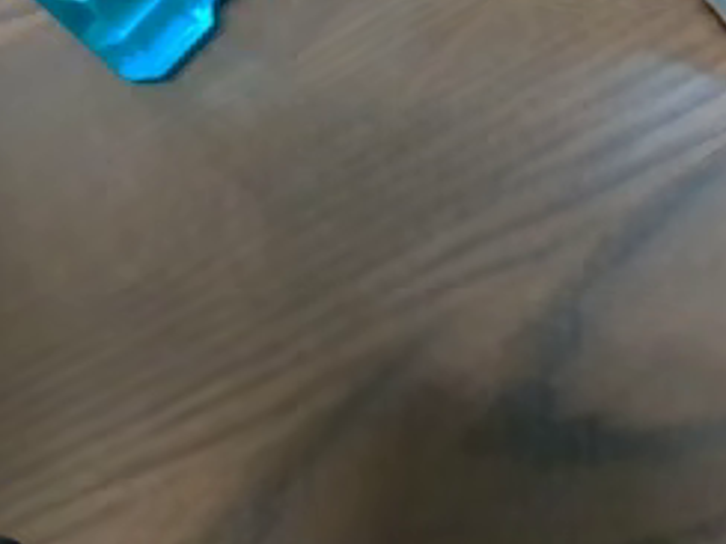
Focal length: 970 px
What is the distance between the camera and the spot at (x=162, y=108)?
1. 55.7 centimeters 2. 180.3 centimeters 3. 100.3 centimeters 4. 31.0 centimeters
4
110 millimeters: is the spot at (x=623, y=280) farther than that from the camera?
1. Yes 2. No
1
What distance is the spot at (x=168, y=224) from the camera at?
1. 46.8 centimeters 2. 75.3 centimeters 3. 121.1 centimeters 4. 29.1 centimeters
4
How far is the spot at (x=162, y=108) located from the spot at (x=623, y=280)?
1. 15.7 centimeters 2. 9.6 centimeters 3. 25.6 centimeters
1
